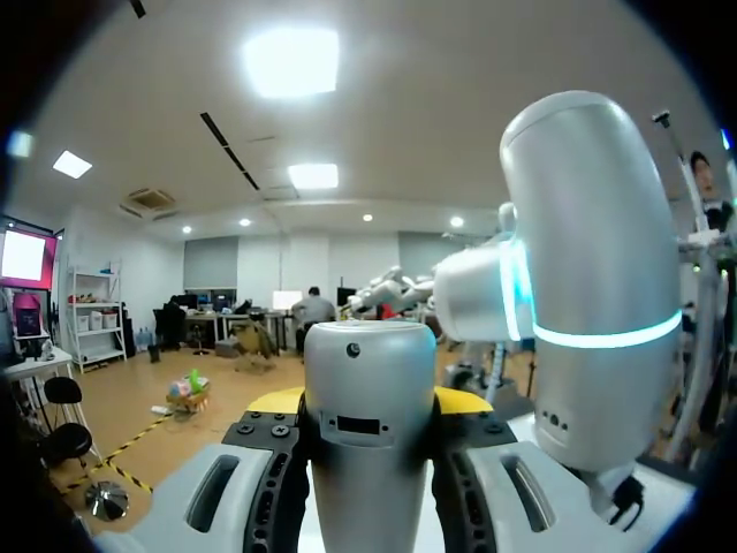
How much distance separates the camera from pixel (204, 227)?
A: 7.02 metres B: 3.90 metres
B
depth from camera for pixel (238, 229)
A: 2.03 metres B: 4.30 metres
B
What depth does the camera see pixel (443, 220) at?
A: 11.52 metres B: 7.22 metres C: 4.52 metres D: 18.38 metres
C
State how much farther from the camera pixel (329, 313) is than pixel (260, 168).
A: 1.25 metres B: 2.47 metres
A
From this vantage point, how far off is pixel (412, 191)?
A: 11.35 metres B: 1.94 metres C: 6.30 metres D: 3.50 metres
D
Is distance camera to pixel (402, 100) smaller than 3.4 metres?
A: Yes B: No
A
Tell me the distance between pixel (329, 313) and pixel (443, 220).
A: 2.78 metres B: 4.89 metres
A
